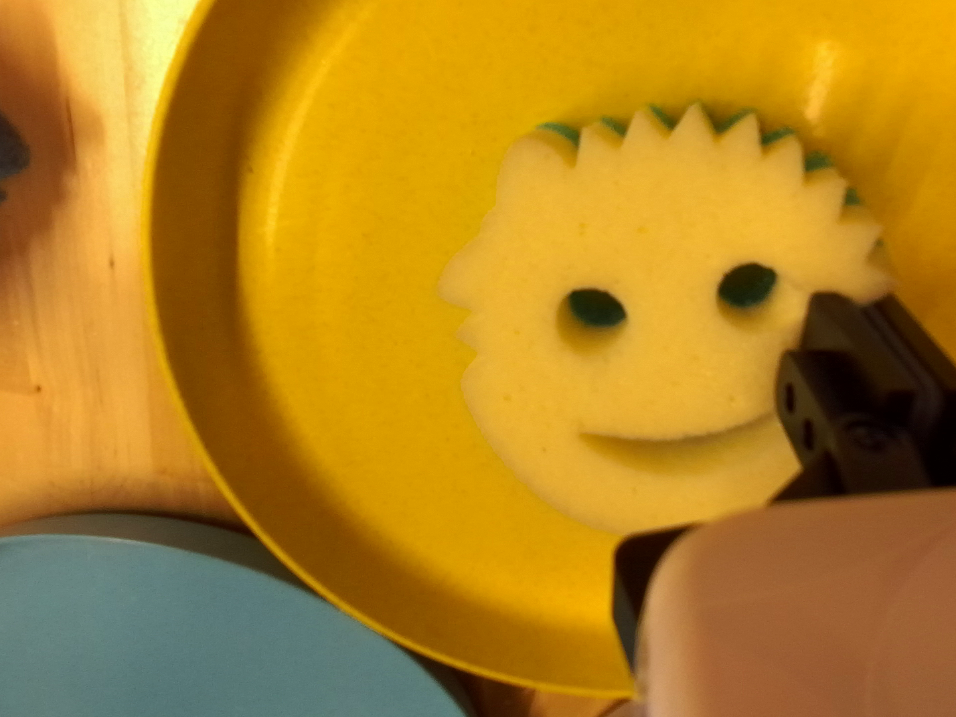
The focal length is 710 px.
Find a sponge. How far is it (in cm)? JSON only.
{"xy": [664, 362], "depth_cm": 15.9}
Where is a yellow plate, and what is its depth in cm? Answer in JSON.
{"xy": [328, 334], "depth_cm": 20.5}
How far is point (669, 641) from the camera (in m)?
0.068
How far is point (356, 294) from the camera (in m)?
0.200
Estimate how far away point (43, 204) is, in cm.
19.4
